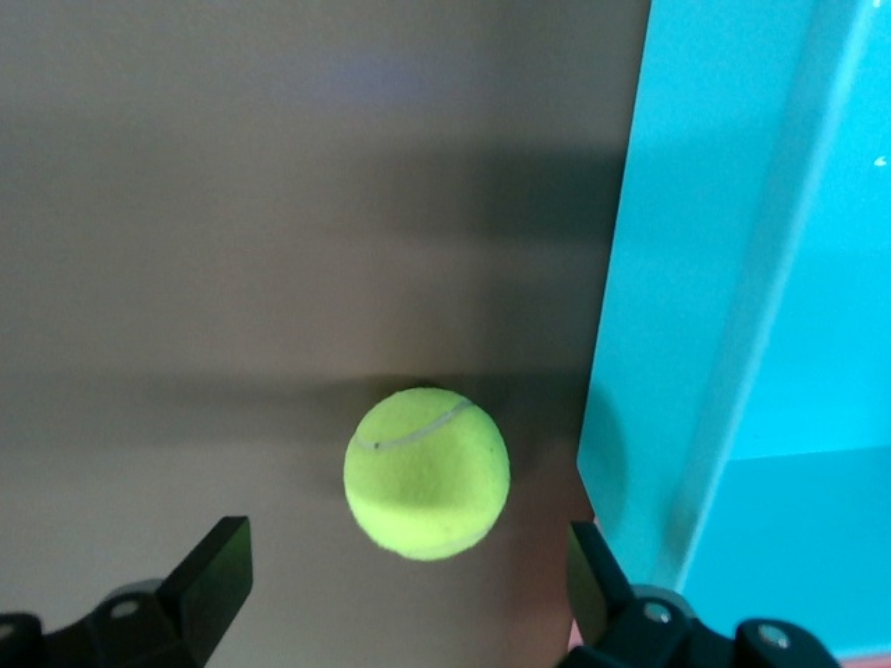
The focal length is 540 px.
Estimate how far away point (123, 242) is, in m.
0.197
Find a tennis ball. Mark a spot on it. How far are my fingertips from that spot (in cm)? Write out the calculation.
Where the fingertips would meet: pixel (413, 532), depth ≈ 16.4 cm
Tennis ball: pixel (425, 465), depth ≈ 19.8 cm
Ahead = object depth − fingertip depth = 19.8 − 16.4 = 3.4 cm
Right of the fingertips ≈ 0.2 cm
Down from the fingertips ≈ -1.2 cm
Straight-line distance = √(ahead² + right² + down²) = √(3.4² + 0.2² + (-1.2)²) = 3.6 cm
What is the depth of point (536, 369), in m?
0.250
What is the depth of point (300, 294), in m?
0.217
